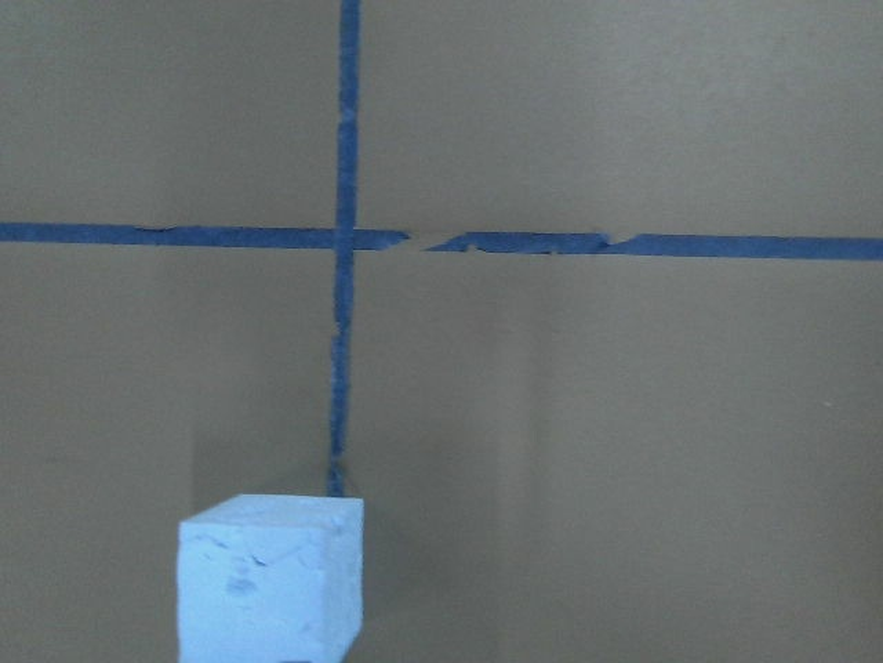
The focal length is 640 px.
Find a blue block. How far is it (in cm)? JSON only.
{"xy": [268, 562], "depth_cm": 23.5}
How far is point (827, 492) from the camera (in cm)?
28.1
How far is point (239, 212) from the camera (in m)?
0.31
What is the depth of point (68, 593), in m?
0.31
